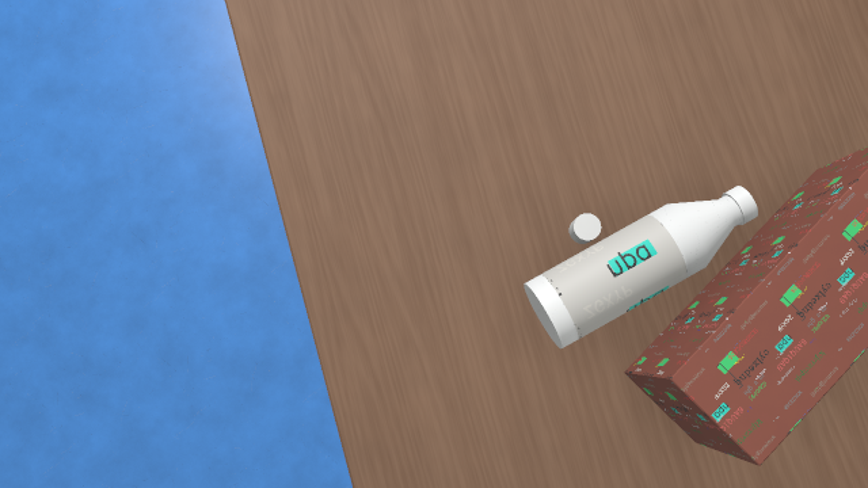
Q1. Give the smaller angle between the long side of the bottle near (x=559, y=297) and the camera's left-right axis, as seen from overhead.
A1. Approximately 29 degrees

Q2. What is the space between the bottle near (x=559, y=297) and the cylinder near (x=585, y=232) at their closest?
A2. Approximately 0.5 centimeters

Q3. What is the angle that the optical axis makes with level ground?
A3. Approximately 83 degrees

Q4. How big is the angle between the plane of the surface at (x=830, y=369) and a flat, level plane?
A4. Approximately 0 degrees

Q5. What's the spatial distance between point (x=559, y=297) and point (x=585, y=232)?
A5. Approximately 7.2 centimeters

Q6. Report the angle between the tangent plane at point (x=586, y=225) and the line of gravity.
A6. Approximately 90 degrees

